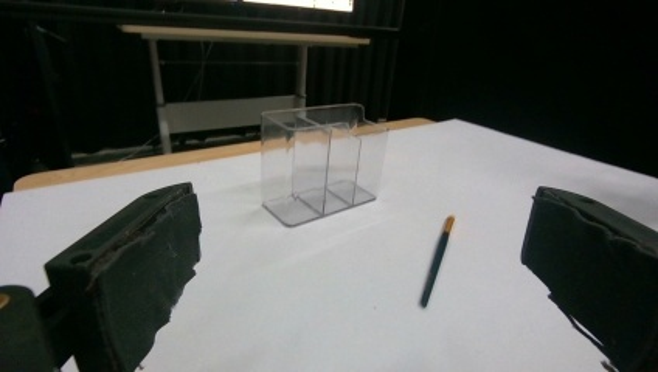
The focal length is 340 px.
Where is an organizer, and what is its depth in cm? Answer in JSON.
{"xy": [323, 149], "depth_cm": 32.2}
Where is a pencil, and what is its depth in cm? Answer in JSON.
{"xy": [449, 222], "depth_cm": 36.0}
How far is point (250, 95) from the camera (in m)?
2.190
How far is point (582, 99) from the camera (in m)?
1.077
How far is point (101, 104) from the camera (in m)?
1.874
